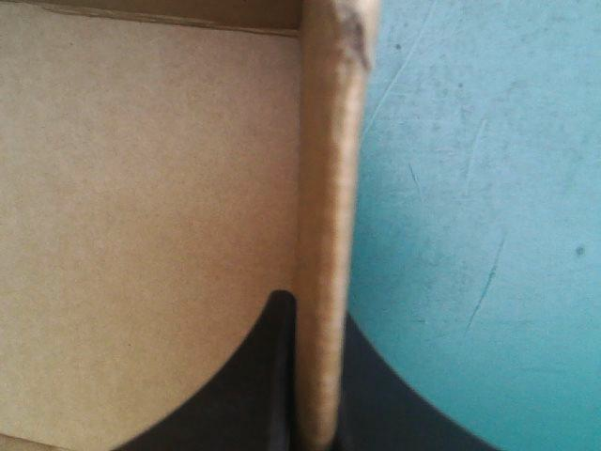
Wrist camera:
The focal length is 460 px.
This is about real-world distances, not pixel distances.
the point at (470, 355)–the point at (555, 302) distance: 4.3 centimetres
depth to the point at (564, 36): 19.5 centimetres
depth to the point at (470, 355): 20.7 centimetres
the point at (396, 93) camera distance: 20.3 centimetres
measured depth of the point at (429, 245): 20.6 centimetres
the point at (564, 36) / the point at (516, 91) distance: 2.9 centimetres
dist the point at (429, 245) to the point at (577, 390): 8.9 centimetres
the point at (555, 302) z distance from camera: 20.2 centimetres
